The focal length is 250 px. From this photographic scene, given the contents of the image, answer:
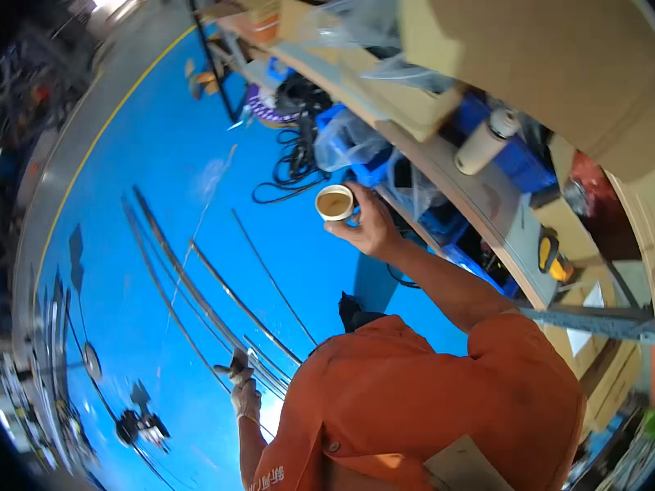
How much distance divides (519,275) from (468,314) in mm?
350

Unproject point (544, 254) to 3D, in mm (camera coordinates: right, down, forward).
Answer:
(557, 27, 471)

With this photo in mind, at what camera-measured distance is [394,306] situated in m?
1.233

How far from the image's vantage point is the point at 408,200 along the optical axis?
2.620ft

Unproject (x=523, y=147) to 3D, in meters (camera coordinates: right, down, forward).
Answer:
(0.452, -0.227, 0.417)

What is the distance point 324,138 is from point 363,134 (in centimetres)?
14.7

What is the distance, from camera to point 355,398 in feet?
0.736

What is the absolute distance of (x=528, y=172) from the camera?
500mm

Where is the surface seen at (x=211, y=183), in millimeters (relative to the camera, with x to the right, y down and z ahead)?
(-717, -377, 1398)

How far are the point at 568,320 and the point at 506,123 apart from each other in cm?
53.4

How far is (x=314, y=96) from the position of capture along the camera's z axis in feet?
3.360

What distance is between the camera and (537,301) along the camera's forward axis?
49.8 cm

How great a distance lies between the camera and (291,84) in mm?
1014

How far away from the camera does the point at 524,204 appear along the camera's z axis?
52.0 centimetres

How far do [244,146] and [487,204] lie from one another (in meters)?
1.323

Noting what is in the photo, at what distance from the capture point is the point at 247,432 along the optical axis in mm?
446
